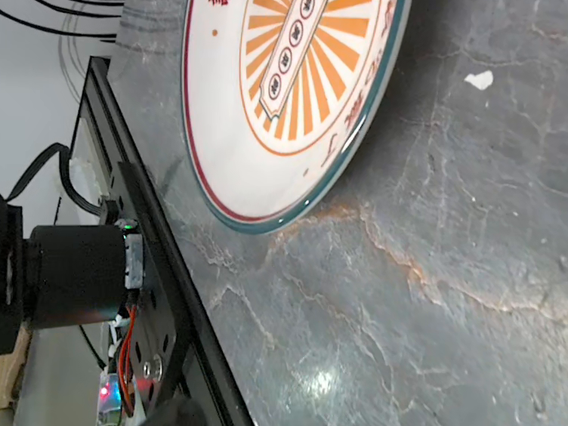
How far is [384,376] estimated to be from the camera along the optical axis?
0.19 meters

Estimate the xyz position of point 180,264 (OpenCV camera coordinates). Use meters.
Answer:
(-0.061, 0.029, 0.364)

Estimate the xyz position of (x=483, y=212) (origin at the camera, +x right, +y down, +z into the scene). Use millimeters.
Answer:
(61, 1, 149)

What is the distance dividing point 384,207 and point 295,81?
3.05 inches

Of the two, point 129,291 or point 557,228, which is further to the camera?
point 129,291

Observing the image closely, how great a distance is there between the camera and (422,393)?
17.1 cm

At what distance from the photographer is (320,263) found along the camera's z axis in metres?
0.23

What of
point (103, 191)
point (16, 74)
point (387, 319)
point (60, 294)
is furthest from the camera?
point (16, 74)

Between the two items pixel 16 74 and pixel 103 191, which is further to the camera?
pixel 16 74

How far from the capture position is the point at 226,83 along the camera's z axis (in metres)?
0.28

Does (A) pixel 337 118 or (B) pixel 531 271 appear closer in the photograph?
(B) pixel 531 271

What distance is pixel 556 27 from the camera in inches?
4.91

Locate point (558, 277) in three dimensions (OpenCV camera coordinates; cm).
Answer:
(7.3, 1.7, 12.6)

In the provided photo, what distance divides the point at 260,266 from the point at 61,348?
16.59 inches

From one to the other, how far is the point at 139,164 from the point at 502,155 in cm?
36.5

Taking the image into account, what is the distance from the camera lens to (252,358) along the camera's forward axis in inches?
10.82

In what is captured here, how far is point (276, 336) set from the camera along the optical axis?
25.6 centimetres

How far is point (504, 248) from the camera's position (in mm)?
142

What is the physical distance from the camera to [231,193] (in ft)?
0.83

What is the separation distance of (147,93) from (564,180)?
39.1 centimetres

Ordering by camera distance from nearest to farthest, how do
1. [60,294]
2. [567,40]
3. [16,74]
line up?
[567,40]
[60,294]
[16,74]

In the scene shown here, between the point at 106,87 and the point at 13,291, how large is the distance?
283 millimetres

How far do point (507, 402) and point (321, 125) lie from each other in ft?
0.39
